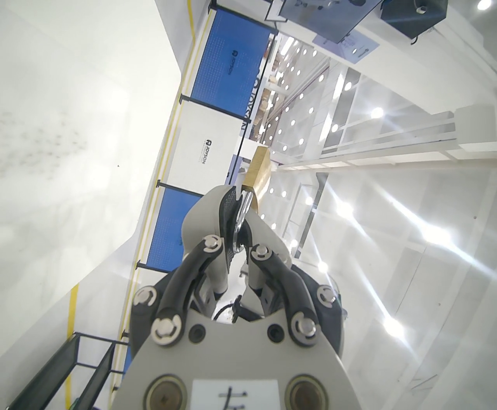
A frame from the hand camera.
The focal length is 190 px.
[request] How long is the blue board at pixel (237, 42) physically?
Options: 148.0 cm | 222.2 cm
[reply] 148.0 cm
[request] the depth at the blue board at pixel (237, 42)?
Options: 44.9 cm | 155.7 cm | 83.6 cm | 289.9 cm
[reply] 289.9 cm
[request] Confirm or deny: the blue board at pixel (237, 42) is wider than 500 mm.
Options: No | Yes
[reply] Yes
